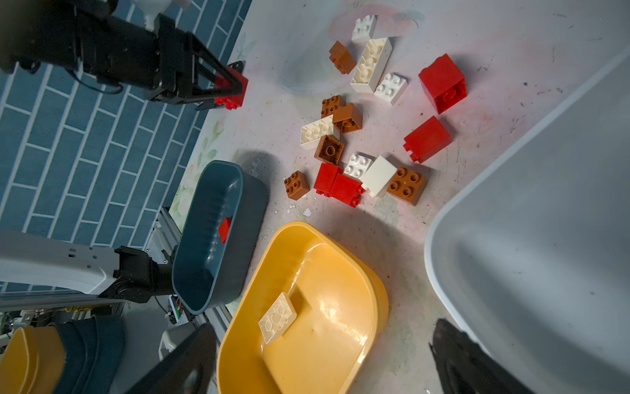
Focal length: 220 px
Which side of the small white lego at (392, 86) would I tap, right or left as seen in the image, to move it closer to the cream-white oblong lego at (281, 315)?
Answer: right
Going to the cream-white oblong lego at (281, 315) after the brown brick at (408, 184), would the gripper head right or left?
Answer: left
